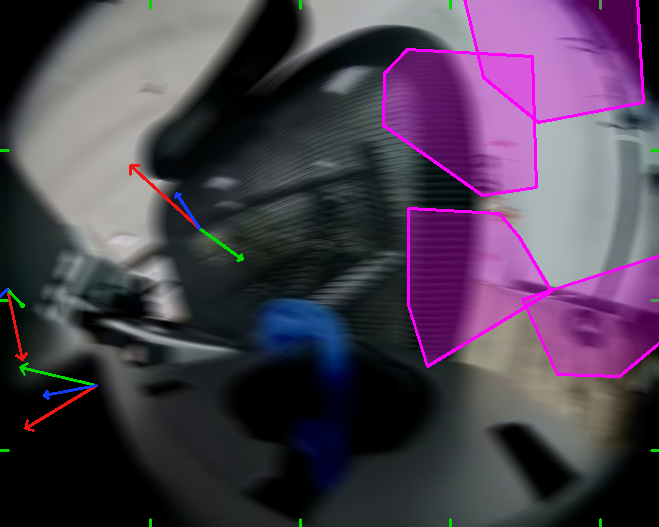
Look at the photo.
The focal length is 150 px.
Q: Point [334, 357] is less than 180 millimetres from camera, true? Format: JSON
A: {"answer": true}
